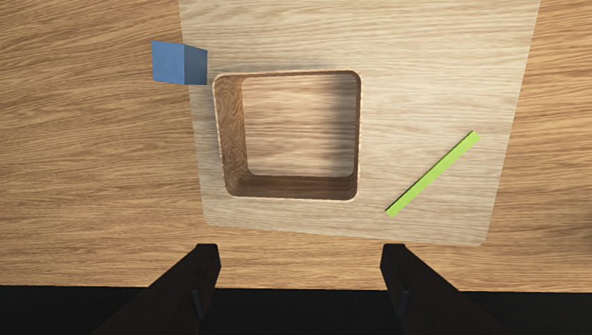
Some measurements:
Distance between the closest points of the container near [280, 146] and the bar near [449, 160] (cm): 6.3 cm
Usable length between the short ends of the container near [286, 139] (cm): 13.7 cm
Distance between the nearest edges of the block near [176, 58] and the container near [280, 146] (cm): 4.3 cm
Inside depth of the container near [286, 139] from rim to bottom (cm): 7.4 cm
